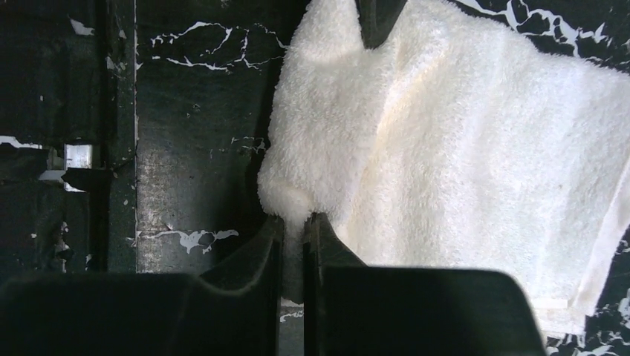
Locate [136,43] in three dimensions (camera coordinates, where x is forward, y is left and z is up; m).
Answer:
(0.139, 0.078, 0.060)

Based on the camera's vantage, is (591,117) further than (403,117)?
Yes

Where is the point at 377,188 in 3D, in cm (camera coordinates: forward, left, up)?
(15.6, -3.0, -0.3)

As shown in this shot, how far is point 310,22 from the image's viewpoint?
13.8 cm

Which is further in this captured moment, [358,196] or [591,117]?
[591,117]

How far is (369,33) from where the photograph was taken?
142mm

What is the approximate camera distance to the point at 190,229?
0.487 ft

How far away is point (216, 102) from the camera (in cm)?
14.9

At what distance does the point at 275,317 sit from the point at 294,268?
4.7 cm

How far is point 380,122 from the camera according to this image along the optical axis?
15.2 centimetres

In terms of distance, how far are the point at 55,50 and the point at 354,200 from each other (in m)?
0.14

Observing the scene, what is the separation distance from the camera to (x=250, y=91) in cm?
15.3

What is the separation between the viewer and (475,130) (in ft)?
0.54

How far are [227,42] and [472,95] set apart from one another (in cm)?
12.2

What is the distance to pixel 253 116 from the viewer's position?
0.504ft

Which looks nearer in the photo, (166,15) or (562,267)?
(166,15)

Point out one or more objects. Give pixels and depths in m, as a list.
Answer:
- towel (460, 148): 0.162 m
